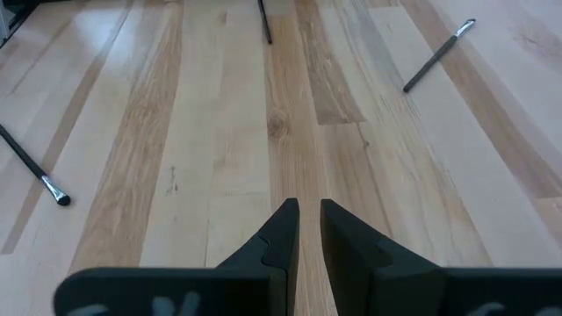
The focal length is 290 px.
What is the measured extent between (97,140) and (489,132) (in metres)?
0.327

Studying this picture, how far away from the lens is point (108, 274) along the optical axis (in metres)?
0.036

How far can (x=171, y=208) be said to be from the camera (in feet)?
0.667

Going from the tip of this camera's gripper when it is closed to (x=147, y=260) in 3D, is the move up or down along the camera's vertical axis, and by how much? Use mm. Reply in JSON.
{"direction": "down", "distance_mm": 46}

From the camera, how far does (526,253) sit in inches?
6.75

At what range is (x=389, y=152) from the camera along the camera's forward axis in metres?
0.220

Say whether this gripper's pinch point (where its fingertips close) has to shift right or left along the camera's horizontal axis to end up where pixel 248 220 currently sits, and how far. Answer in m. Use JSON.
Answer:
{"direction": "left", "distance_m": 0.034}

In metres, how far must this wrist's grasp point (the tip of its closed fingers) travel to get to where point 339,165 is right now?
0.113

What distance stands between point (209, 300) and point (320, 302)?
14.5 centimetres

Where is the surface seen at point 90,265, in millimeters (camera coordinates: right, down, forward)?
(-124, 69, 183)

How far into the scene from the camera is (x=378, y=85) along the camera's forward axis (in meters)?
0.265

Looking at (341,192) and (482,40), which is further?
(482,40)

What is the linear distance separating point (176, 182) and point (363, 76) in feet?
0.636

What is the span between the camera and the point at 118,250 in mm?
187

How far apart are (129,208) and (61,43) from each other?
27.2 centimetres

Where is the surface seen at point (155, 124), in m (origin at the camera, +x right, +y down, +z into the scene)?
(-0.112, -0.031, 0.253)

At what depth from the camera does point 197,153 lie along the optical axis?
23.2cm

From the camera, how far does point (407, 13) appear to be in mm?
334

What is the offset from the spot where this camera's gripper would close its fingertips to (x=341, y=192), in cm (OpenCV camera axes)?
(3.2, 0.5, 9.4)

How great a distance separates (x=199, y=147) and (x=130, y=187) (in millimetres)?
60

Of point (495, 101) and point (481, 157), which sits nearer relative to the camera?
point (481, 157)

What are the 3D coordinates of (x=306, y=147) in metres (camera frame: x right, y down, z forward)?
(0.020, -0.010, 0.229)

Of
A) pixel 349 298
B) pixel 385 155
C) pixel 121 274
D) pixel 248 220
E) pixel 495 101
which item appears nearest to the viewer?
pixel 121 274

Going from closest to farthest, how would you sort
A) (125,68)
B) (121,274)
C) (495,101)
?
(121,274)
(495,101)
(125,68)

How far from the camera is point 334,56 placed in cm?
29.5

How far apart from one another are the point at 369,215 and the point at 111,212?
0.182 metres

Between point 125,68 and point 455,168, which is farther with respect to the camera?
point 125,68
